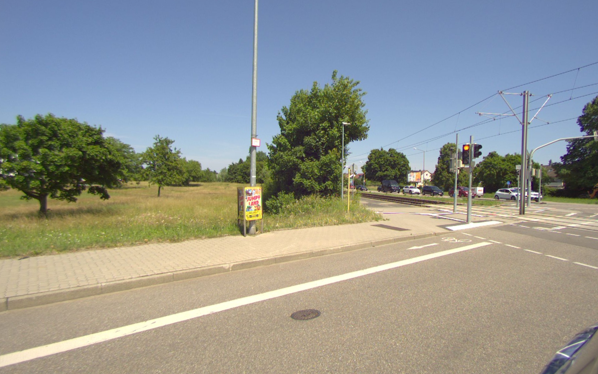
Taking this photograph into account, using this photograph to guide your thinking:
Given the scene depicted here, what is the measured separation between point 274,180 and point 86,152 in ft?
48.4

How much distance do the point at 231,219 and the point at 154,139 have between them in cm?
3949

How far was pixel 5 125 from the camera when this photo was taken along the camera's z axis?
21392 mm

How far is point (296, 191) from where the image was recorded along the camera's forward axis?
24.7 metres

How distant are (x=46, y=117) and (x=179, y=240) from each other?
1814 cm

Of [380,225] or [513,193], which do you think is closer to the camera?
[380,225]

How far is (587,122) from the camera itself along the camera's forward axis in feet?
212

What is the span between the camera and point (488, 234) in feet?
34.9

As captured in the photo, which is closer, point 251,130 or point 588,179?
point 251,130

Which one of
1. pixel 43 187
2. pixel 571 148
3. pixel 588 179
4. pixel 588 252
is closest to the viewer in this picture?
pixel 588 252

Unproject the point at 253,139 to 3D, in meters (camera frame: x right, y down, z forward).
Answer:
(-1.20, -1.23, 8.89)

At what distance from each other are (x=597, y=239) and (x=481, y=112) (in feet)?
37.9

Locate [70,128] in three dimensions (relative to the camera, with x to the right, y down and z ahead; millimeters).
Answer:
(-14285, -3560, 20885)

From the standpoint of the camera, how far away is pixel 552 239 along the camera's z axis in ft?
31.8

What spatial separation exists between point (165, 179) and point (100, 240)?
3797cm

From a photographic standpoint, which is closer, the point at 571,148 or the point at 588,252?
the point at 588,252

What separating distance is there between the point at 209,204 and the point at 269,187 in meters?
6.06

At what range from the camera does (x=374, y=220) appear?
12353 millimetres

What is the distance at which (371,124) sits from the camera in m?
26.7

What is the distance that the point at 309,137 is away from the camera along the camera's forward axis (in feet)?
78.6

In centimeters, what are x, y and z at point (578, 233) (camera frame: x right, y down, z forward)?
(947, 151, 1117)

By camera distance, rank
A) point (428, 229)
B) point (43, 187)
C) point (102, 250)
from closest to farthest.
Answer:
point (102, 250)
point (428, 229)
point (43, 187)

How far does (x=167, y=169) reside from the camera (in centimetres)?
4547
